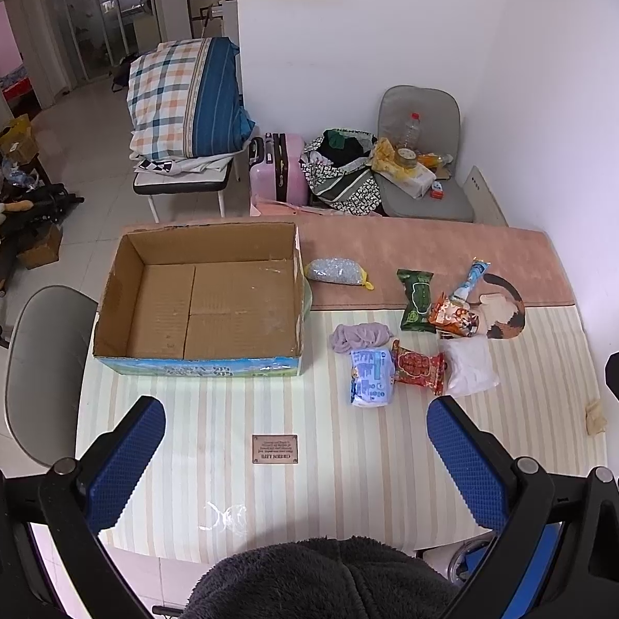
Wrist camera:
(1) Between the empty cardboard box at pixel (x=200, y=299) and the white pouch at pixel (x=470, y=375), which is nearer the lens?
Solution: The white pouch, it seems.
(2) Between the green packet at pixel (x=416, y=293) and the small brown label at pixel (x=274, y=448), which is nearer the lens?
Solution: The small brown label, it seems.
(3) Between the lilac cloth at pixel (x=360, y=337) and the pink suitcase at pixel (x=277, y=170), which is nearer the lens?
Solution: The lilac cloth, it seems.
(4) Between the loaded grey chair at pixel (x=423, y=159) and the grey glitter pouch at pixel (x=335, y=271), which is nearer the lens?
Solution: The grey glitter pouch, it seems.
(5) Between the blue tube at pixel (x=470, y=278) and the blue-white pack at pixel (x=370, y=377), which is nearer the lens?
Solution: The blue-white pack, it seems.
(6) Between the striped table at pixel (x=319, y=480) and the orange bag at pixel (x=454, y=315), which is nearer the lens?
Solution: The striped table, it seems.
